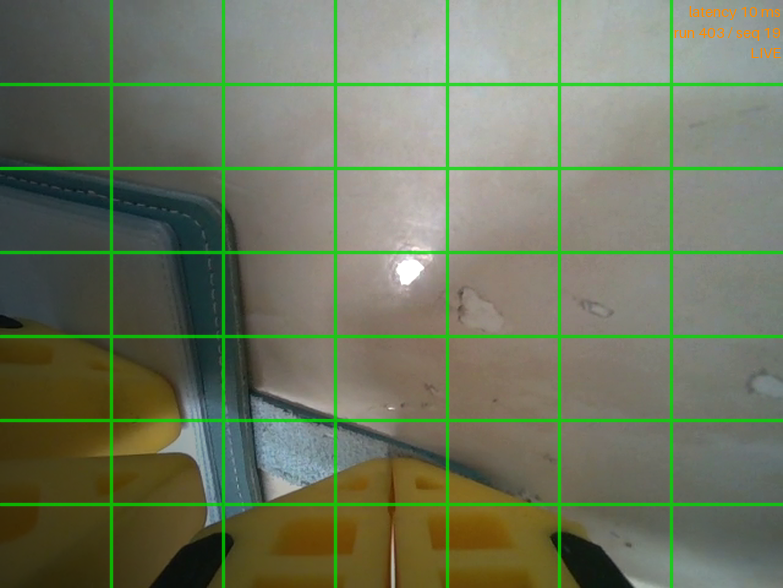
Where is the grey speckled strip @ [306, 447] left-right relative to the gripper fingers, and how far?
left: 1.9 centimeters
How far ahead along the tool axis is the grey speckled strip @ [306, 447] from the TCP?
1.0 centimeters
